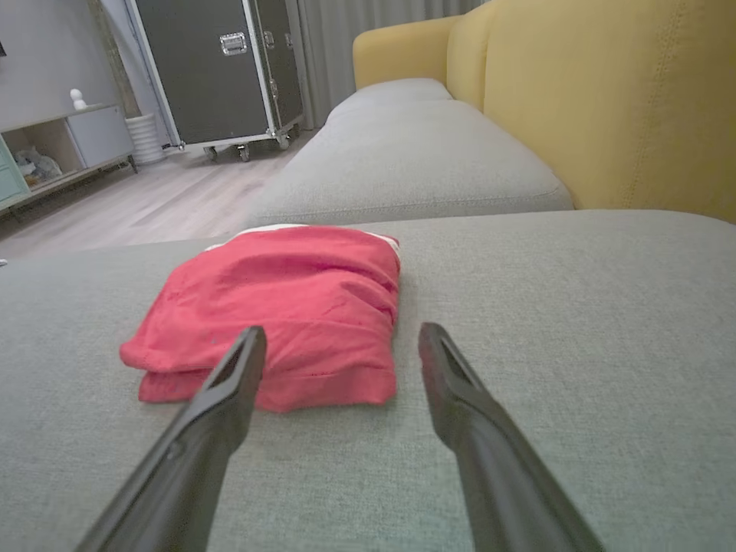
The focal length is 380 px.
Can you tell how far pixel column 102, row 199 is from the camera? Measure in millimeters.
2233 mm

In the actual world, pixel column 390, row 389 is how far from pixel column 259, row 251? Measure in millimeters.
126 mm

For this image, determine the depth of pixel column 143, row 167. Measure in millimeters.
2944 mm

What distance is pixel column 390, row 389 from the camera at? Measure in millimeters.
196 mm

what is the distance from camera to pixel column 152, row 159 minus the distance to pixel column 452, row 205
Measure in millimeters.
2434 mm

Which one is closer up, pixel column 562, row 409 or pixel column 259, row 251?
pixel column 562, row 409

